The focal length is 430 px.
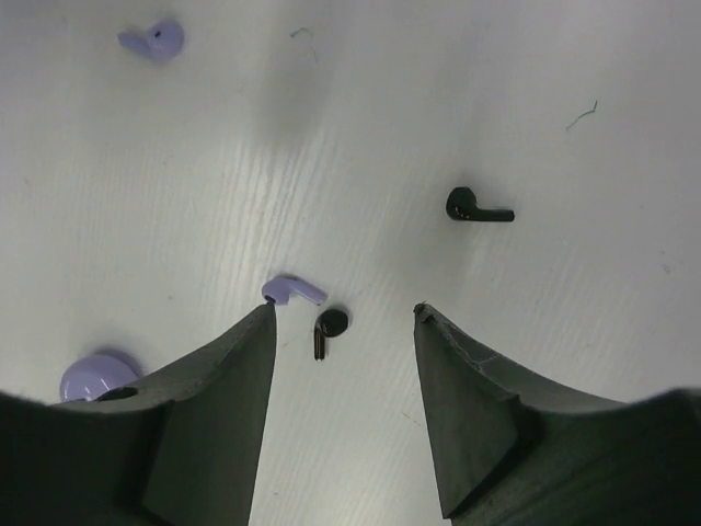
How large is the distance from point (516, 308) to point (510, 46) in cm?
12.3

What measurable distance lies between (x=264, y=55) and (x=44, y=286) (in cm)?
19.2

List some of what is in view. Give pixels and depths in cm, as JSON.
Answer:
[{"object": "lavender earbud", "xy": [292, 289], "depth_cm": 22.8}, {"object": "black earbud", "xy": [329, 324], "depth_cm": 22.7}]

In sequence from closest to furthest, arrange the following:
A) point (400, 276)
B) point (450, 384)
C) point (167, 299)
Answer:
point (450, 384)
point (400, 276)
point (167, 299)

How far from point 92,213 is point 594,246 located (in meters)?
0.267

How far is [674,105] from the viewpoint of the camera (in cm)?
18.4

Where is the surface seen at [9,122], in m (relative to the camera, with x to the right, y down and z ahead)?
(-0.189, -0.079, 0.234)

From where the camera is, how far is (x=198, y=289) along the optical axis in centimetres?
24.3

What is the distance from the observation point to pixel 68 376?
10.04 inches

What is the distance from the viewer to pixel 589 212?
0.201 metres

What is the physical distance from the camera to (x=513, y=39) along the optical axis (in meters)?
0.187

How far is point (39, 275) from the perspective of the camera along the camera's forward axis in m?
0.257

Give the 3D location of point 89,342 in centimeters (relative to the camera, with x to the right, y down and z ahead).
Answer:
(-16.2, 4.9, 26.4)

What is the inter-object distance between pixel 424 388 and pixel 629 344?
5.55 inches

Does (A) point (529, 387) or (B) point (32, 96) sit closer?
(A) point (529, 387)

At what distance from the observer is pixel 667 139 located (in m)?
0.188

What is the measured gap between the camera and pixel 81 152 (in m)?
0.232

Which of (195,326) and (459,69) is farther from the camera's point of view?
(195,326)
